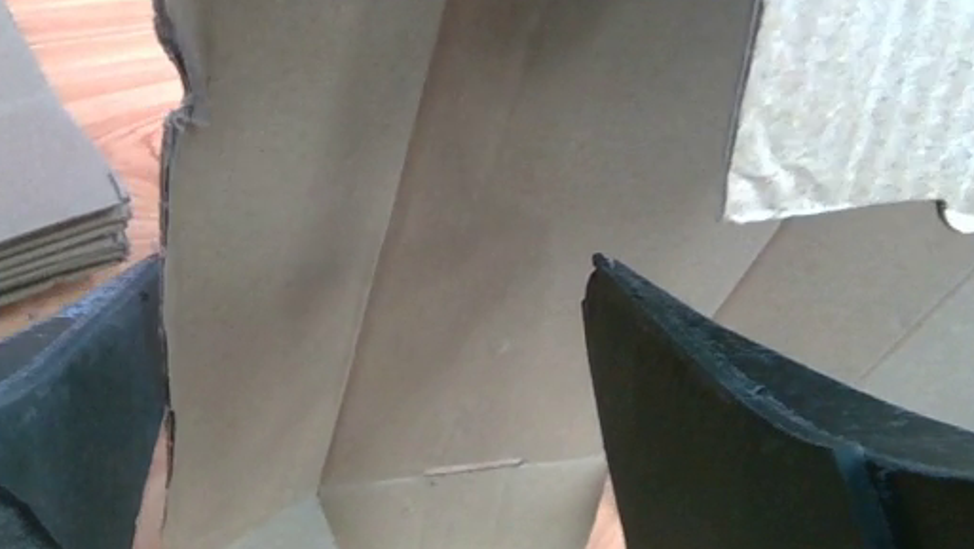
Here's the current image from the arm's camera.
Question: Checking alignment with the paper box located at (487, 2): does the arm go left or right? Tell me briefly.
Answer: For the paper box located at (487, 2), it's right.

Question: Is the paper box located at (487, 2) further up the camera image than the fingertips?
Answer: Yes.

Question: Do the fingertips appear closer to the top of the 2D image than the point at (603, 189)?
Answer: No.

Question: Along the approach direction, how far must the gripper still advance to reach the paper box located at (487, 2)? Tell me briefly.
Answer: Approx. 3.0 centimeters.

